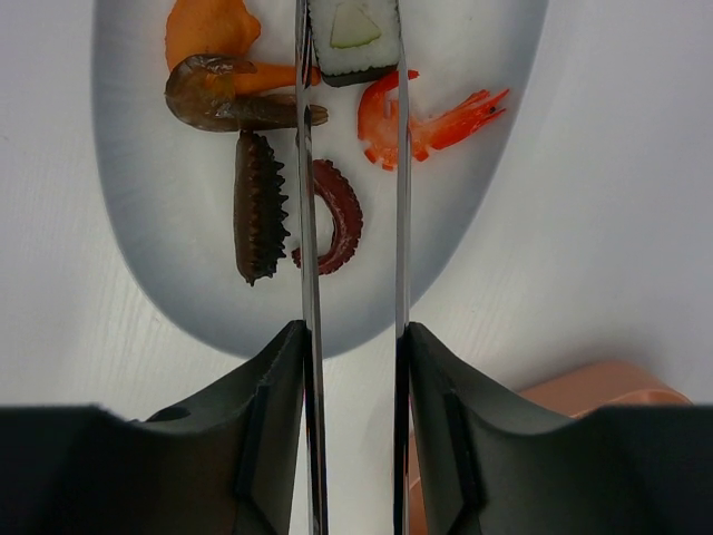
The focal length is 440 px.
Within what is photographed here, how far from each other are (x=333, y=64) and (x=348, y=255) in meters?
0.09

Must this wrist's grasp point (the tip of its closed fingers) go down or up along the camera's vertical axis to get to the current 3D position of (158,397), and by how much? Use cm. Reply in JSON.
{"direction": "down", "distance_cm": 5.8}

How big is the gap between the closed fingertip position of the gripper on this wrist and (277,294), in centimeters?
10.5

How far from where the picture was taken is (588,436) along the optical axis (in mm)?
37

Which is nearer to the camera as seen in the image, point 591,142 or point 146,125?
point 146,125

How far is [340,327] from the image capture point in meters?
0.24

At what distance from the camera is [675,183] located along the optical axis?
25.4cm

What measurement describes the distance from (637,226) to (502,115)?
0.12 meters

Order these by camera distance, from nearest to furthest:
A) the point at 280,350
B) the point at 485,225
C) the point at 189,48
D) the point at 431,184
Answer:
the point at 280,350, the point at 189,48, the point at 431,184, the point at 485,225

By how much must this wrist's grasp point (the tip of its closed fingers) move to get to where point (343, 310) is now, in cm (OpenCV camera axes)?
(-0.8, 0.2, 9.5)

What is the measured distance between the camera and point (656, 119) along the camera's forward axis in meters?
0.24

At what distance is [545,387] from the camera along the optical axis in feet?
0.90

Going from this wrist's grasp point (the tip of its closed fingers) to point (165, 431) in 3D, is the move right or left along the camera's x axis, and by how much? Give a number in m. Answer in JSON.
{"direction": "left", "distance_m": 0.017}

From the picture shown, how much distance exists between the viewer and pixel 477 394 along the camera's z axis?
8.5cm

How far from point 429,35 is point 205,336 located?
191mm

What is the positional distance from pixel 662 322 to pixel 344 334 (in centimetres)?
20.8

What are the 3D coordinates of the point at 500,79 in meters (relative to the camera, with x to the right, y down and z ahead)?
(0.069, -0.095, 0.214)

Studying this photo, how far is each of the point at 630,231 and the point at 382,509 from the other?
24.5 cm

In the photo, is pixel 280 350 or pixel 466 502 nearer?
pixel 466 502

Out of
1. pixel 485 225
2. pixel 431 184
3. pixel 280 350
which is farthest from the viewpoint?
pixel 485 225

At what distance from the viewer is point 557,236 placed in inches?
10.17

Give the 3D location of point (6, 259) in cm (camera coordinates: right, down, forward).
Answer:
(-19.7, -0.7, 23.9)

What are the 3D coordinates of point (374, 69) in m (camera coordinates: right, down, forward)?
(0.007, -0.097, 0.209)

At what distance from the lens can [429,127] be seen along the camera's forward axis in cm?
21.5

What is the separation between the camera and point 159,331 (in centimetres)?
25.7

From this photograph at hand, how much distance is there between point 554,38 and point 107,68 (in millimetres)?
221

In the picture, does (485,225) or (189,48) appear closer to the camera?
(189,48)
